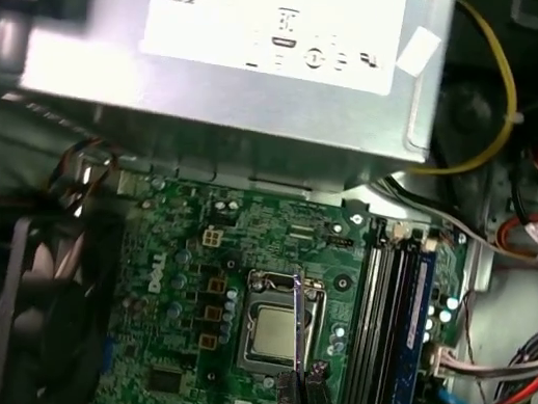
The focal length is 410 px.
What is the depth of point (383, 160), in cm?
13.8
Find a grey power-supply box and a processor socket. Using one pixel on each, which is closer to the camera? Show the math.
Grey power-supply box: pixel (257, 47), depth: about 12.9 cm
Processor socket: pixel (272, 338), depth: about 26.6 cm
Depths: 12.9 < 26.6
Answer: grey power-supply box
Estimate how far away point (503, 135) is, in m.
0.217
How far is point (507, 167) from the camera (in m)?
0.281
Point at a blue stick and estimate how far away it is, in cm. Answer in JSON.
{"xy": [423, 316], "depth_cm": 24.8}
